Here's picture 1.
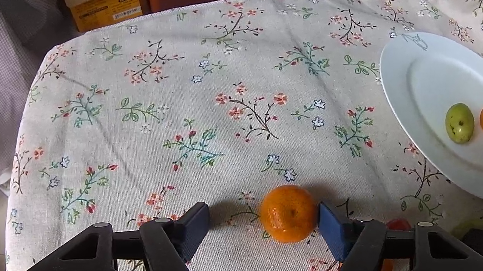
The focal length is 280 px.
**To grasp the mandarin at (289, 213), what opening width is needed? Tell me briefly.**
A grasp on the mandarin at (289, 213) requires a jaw opening of about 1.3 inches.

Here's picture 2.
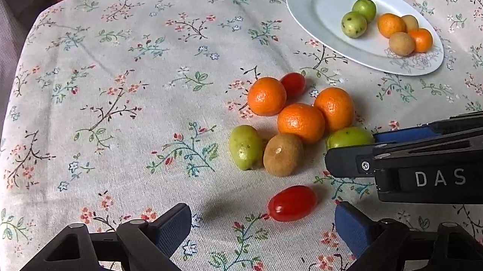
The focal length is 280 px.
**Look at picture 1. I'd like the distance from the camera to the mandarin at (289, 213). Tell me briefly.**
The mandarin at (289, 213) sits 5.8 inches from the camera.

